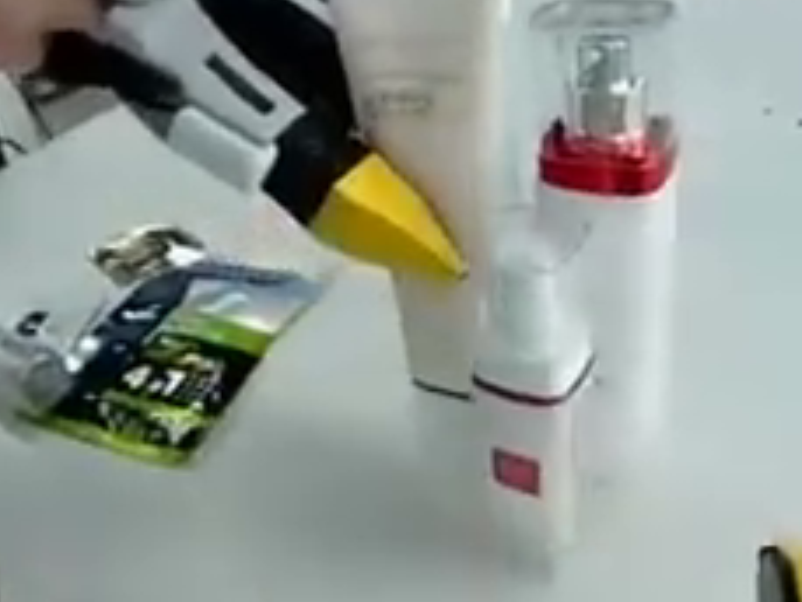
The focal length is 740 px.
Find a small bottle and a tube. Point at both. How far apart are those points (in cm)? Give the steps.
Small bottle: at (537, 358), depth: about 18.1 cm
Tube: at (422, 12), depth: about 20.7 cm
Gap in the image plane: about 10.0 cm
Depth gap = 20.7 - 18.1 = 2.6 cm
Total distance = sqrt(gap in the image plane^2 + depth gap^2) = sqrt(10.0^2 + 2.6^2) = 10.3 cm
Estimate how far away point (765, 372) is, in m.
0.29
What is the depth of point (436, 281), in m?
0.23
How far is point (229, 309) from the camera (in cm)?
40.1
